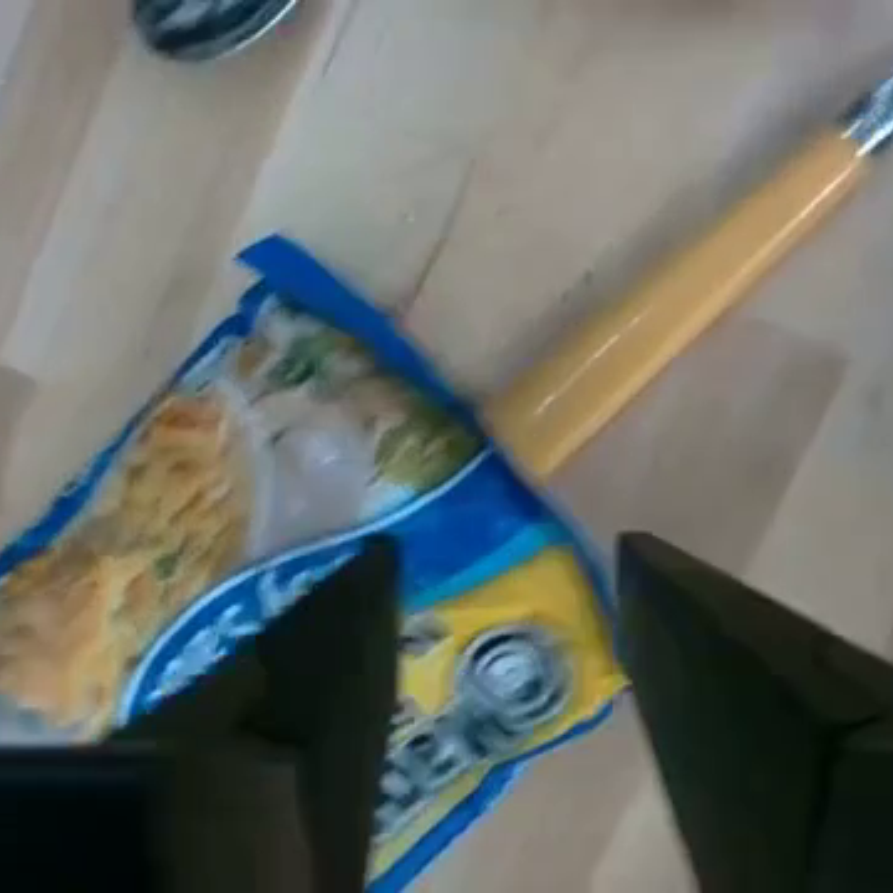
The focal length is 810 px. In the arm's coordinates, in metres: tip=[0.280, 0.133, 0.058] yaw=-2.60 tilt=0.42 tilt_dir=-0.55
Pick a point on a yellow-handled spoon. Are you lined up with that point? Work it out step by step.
Yellow-handled spoon: at (556, 408)
Spot straight below the gripper: (550, 547)
Offset right in the image ≈ -0.001 m
Offset up in the image ≈ 0.026 m
Image right, in the arm's axes = (cos(yaw), sin(yaw)) = (cos(-2.60), sin(-2.60)) = (-0.857, -0.516)
Image up, in the arm's axes = (-sin(yaw), cos(yaw)) = (0.516, -0.857)
Move = offset right × image right + offset up × image up = -0.001 × (-0.857, -0.516) + 0.026 × (0.516, -0.857) = (0.014, -0.022) m
Goal = tip + move = (0.280, 0.133) + (0.014, -0.022) = (0.294, 0.111) m
Distance to move = √(0.014² + (-0.022)²) = 0.026 m
Lined up (within 0.02 m)? 0.026 ≥ 0.02, so no
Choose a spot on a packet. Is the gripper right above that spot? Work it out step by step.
Packet: at (301, 447)
Spot straight below the gripper: (550, 547)
Offset right in the image ≈ -0.047 m
Offset up in the image ≈ 0.018 m
Image right, in the arm's axes = (cos(yaw), sin(yaw)) = (cos(-2.60), sin(-2.60)) = (-0.857, -0.516)
Image up, in the arm's axes = (-sin(yaw), cos(yaw)) = (0.516, -0.857)
Move = offset right × image right + offset up × image up = -0.047 × (-0.857, -0.516) + 0.018 × (0.516, -0.857) = (0.050, 0.009) m
Goal = tip + move = (0.280, 0.133) + (0.050, 0.009) = (0.330, 0.142) m
Distance to move = √(0.050² + 0.009²) = 0.051 m
Lined up (within 0.02 m)? 0.051 ≥ 0.02, so no
